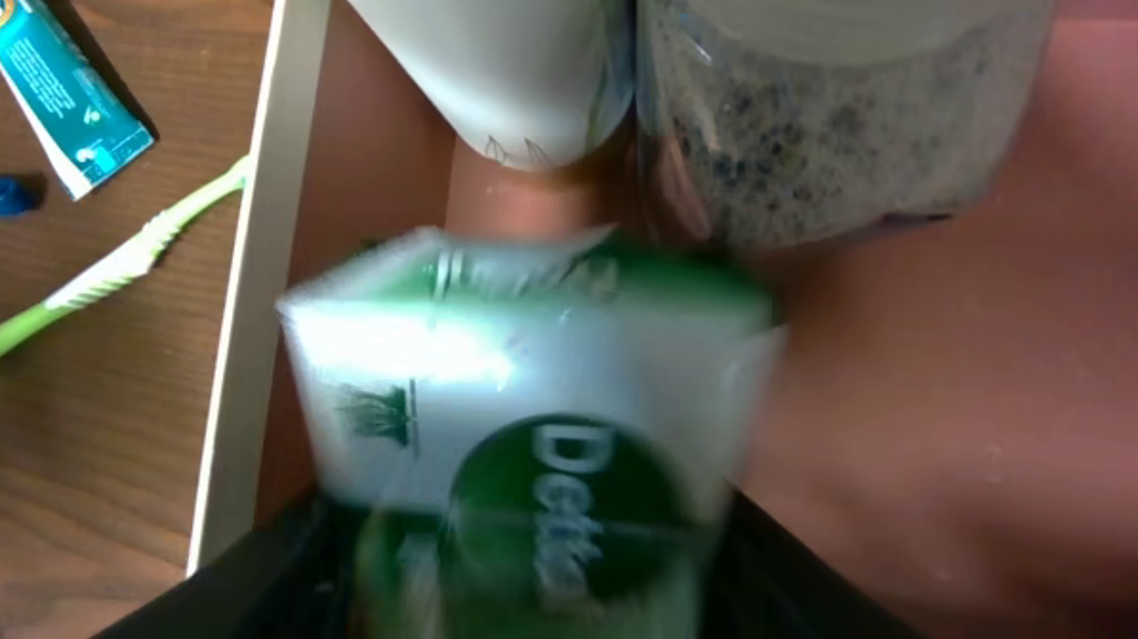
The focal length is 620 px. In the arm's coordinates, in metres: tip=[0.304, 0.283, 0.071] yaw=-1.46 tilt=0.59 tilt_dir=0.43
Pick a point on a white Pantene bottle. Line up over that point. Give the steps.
White Pantene bottle: at (500, 25)
Where the gripper would land: (520, 520)
Error right in the image ≈ 0.002 m
Error up in the image ≈ 0.069 m
Image right, in the arm's axes = (cos(yaw), sin(yaw)) = (cos(-1.46), sin(-1.46)) = (0.111, -0.994)
Image up, in the arm's axes = (-sin(yaw), cos(yaw)) = (0.994, 0.111)
Move = error right × image right + error up × image up = 0.002 × (0.111, -0.994) + 0.069 × (0.994, 0.111) = (0.069, 0.006) m
Goal = tip + move = (0.304, 0.283) + (0.069, 0.006) = (0.373, 0.289) m
Distance to move = √(0.069² + 0.006²) = 0.069 m
Lined up already (within 0.02 m)? 0.069 ≥ 0.02, so no
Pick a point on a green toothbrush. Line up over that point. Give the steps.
Green toothbrush: at (128, 264)
Where the gripper would land: (520, 520)
Error right in the image ≈ -0.143 m
Error up in the image ≈ 0.055 m
Image right, in the arm's axes = (cos(yaw), sin(yaw)) = (cos(-1.46), sin(-1.46)) = (0.111, -0.994)
Image up, in the arm's axes = (-sin(yaw), cos(yaw)) = (0.994, 0.111)
Move = error right × image right + error up × image up = -0.143 × (0.111, -0.994) + 0.055 × (0.994, 0.111) = (0.039, 0.148) m
Goal = tip + move = (0.304, 0.283) + (0.039, 0.148) = (0.343, 0.431) m
Distance to move = √(0.039² + 0.148²) = 0.153 m
Lined up already (within 0.02 m)? 0.153 ≥ 0.02, so no
